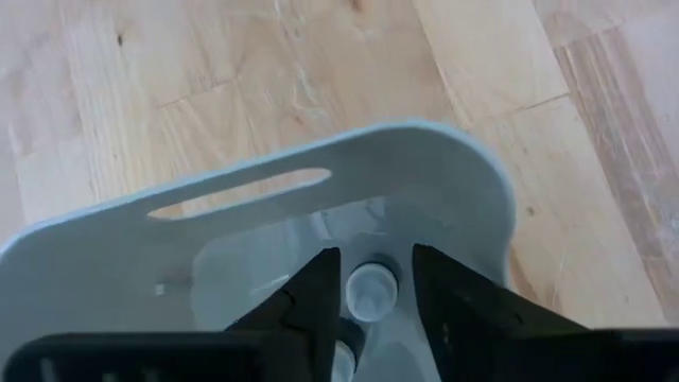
> For the surface at (67,243) and the surface at (482,35), which is farther from the camera?
the surface at (482,35)
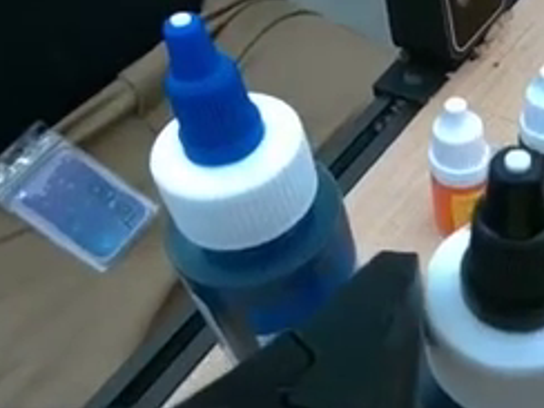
> For the surface at (273,304) and the surface at (455,395), which is farther from the camera?
the surface at (273,304)
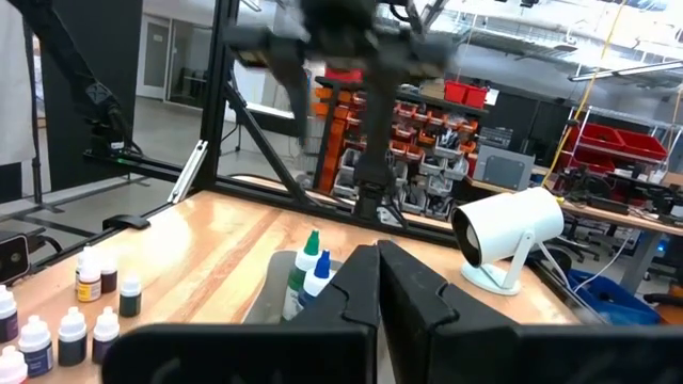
> For the surface at (529,160) and the surface at (519,229), which is farther from the camera?
the surface at (529,160)
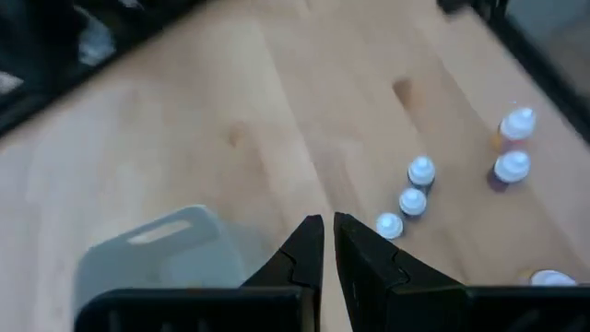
> For the surface at (81,283) and the surface at (350,38), which is farther from the camera?
the surface at (350,38)
